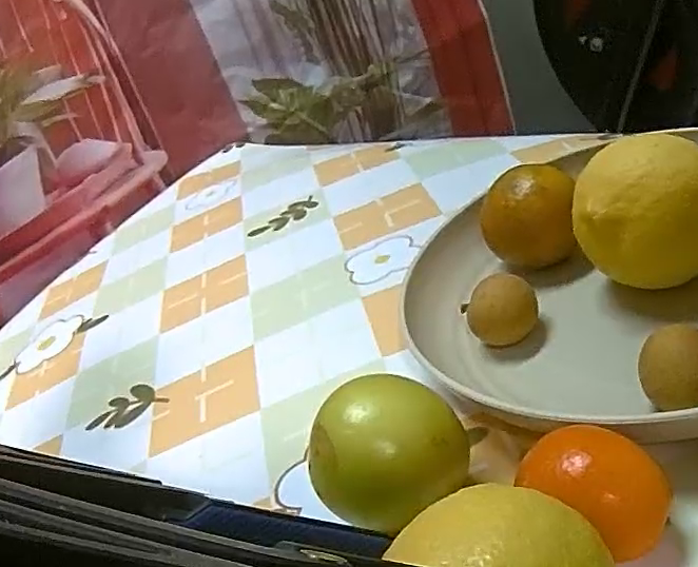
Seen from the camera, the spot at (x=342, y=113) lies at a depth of 110.1 centimeters.
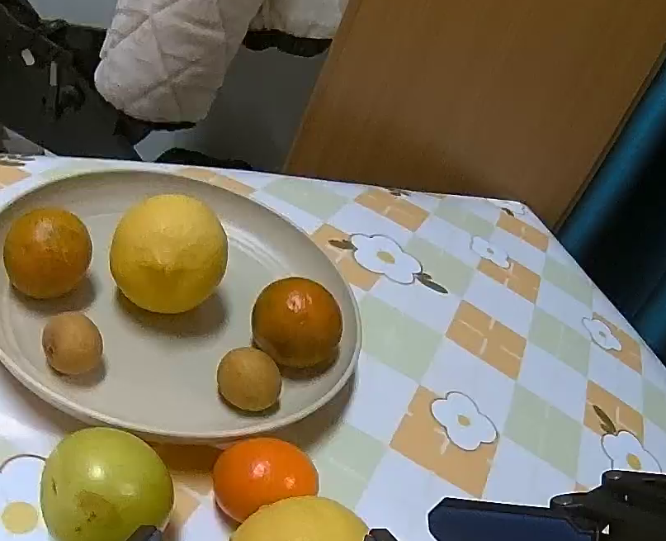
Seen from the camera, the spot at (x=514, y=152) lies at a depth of 65.0 centimeters.
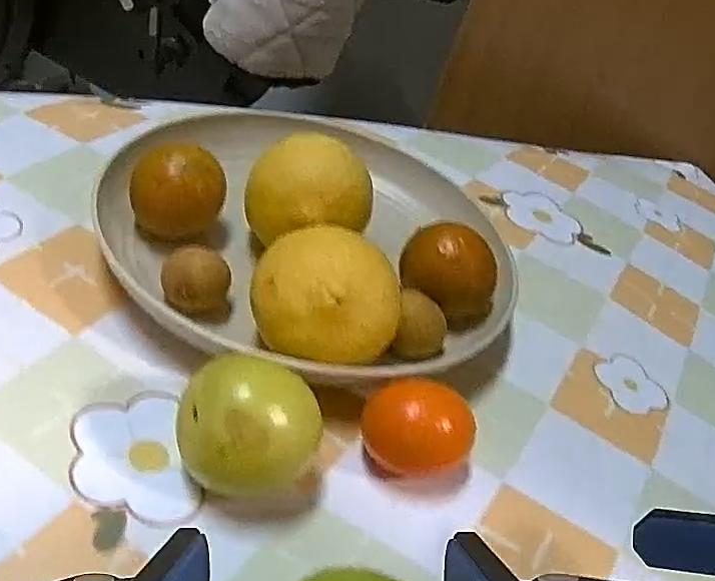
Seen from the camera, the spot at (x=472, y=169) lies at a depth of 48.6 centimeters.
